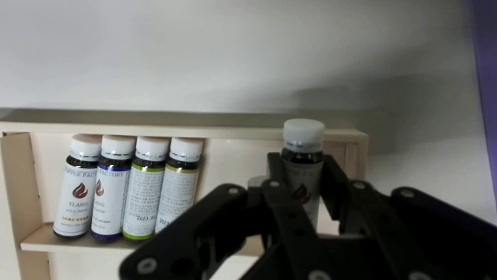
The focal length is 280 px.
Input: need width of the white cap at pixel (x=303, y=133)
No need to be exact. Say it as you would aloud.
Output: two centimetres
